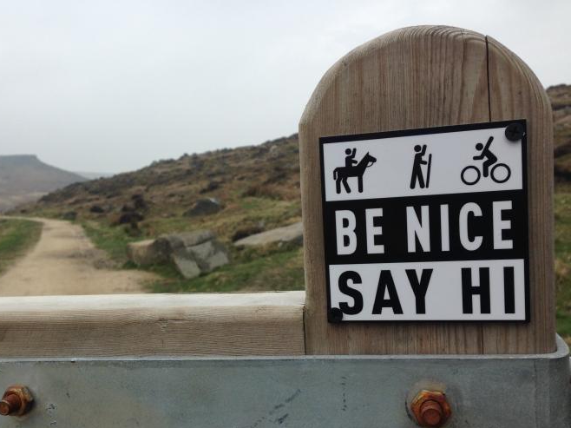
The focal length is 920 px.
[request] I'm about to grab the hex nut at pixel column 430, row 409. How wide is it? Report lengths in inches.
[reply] I'd estimate 0.8 inches.
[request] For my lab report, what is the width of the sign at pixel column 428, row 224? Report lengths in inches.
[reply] 3.9 inches, roughly.
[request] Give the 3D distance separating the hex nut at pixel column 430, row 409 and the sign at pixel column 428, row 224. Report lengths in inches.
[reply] 3.5 inches
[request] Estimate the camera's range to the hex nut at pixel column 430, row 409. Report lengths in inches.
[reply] Estimated at 17.3 inches.
